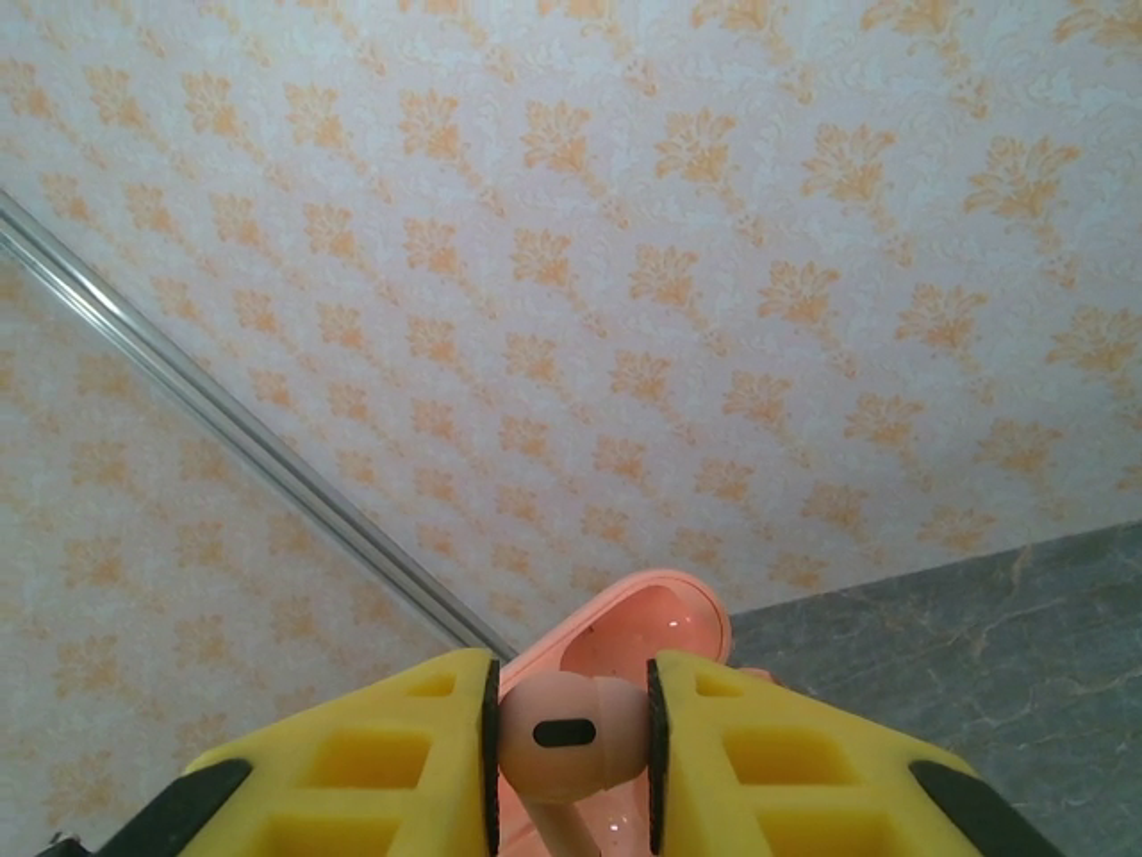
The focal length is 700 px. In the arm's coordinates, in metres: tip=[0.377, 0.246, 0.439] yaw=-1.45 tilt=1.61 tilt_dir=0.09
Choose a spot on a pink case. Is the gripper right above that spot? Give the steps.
Pink case: at (652, 611)
Going straight down, the gripper lands at: (580, 685)
Error right in the image ≈ 0.006 m
Error up in the image ≈ 0.022 m
Image right, in the arm's axes = (cos(yaw), sin(yaw)) = (cos(-1.45), sin(-1.45)) = (0.121, -0.993)
Image up, in the arm's axes = (-sin(yaw), cos(yaw)) = (0.993, 0.121)
Move = error right × image right + error up × image up = 0.006 × (0.121, -0.993) + 0.022 × (0.993, 0.121) = (0.023, -0.003) m
Target = tip + move = (0.377, 0.246) + (0.023, -0.003) = (0.400, 0.243) m
Distance to move = √(0.023² + (-0.003)²) = 0.023 m
Lined up (within 0.02 m)? 0.023 ≥ 0.02, so no
